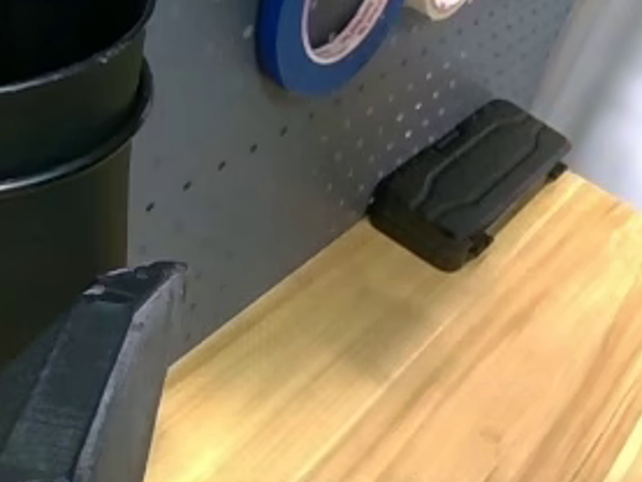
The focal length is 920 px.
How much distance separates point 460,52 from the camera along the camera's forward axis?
2.079ft

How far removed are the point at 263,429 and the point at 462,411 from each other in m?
0.121

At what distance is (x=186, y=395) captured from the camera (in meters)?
0.519

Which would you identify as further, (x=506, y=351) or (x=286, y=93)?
(x=506, y=351)

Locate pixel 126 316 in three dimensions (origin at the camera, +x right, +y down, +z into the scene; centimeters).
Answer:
(-2.2, 0.9, 10.4)

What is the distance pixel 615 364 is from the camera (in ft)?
1.958

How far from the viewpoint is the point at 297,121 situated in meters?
0.478

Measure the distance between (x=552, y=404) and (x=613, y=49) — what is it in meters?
0.598

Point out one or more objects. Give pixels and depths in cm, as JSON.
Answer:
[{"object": "dark box", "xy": [467, 179], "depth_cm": 67.4}, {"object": "blue tape roll", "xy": [286, 31], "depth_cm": 39.1}]

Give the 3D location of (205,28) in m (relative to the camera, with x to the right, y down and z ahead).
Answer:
(-0.046, -0.083, 0.368)

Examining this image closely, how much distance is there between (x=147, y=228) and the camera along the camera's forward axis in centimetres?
40.4

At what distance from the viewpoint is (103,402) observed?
3.58 inches

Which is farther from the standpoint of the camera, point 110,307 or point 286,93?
point 286,93

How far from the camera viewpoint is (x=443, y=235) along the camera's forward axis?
2.048ft

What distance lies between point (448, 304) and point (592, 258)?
5.55 inches

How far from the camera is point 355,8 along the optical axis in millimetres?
457

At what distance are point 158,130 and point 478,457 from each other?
0.877 feet

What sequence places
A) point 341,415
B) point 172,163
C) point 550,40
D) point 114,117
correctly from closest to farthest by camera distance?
point 114,117, point 172,163, point 341,415, point 550,40
